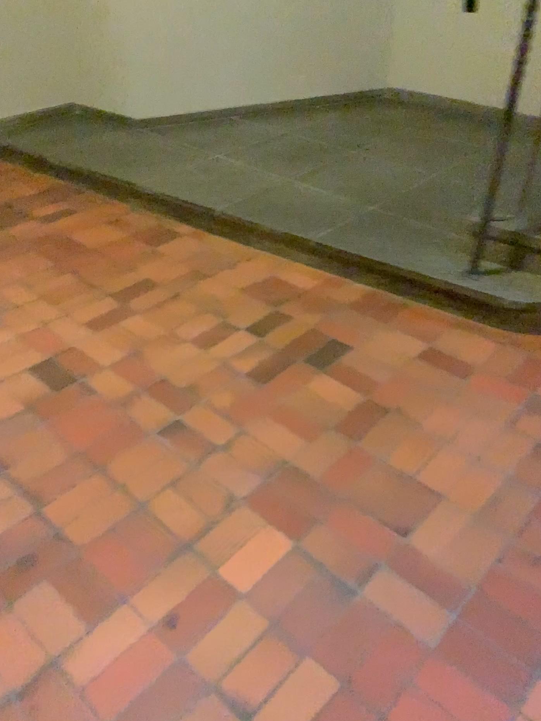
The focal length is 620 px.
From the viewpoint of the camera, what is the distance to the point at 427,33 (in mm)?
4134

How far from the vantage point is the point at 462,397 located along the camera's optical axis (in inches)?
83.0

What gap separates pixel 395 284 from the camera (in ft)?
8.67

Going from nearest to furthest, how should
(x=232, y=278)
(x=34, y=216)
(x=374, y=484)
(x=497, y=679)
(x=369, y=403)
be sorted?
(x=497, y=679) < (x=374, y=484) < (x=369, y=403) < (x=232, y=278) < (x=34, y=216)

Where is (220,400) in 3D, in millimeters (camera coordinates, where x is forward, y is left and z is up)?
(2108, 170, -136)

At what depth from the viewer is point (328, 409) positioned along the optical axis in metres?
2.06

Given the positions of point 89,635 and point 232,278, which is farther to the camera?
point 232,278

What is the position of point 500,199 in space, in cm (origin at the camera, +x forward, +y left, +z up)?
(281, -105, 74)

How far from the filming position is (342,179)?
3300 mm

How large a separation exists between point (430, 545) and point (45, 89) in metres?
3.86

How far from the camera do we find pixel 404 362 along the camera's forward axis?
2.26 metres

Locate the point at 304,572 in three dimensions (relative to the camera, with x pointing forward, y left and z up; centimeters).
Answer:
(157, -9, -54)

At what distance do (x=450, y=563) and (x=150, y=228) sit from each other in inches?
88.5

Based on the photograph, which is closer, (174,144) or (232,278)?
(232,278)

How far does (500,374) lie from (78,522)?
149cm

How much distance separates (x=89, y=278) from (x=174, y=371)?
2.71 feet

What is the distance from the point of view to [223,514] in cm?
173

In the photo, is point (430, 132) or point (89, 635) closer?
point (89, 635)

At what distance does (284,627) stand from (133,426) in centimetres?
83

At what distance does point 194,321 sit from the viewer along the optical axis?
98.1 inches

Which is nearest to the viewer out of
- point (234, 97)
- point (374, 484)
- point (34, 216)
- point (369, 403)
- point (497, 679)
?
point (497, 679)

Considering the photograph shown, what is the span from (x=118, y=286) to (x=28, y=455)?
102 cm

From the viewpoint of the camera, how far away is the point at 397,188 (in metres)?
3.20
